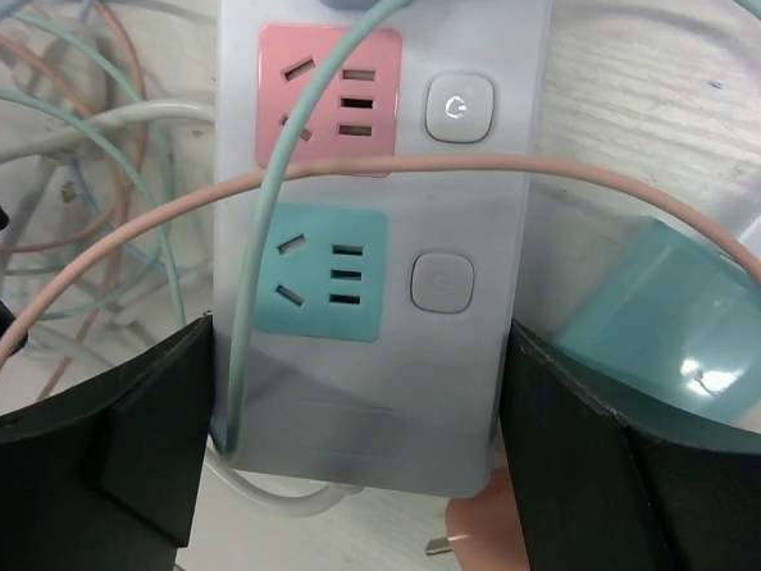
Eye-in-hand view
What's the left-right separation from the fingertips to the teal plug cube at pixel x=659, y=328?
Approximately 72 millimeters right.

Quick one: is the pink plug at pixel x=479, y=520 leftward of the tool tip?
No.

